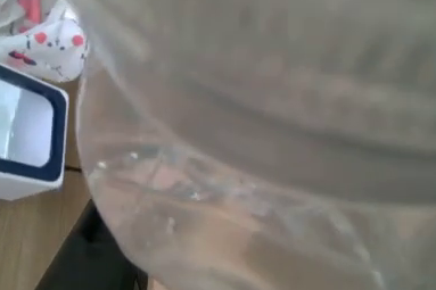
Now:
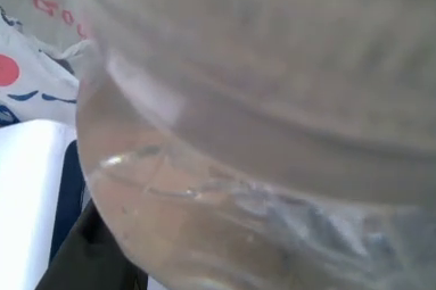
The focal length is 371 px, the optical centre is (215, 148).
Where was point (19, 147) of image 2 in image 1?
out of view
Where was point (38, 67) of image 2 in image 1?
out of view
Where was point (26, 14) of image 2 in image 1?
out of view
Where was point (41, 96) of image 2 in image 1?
out of view
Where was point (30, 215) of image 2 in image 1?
out of view
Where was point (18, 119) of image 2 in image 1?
out of view
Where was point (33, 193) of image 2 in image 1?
out of view
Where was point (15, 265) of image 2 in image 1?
out of view
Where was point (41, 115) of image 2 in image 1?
out of view
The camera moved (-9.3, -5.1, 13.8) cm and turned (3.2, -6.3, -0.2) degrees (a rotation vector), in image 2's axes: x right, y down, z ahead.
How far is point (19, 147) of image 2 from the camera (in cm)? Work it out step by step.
Match in image 1: out of view, so can't triangulate
Estimated depth ≈ 15.3 cm
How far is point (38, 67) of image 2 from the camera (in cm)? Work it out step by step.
Match in image 1: out of view, so can't triangulate
Estimated depth ≈ 14.6 cm
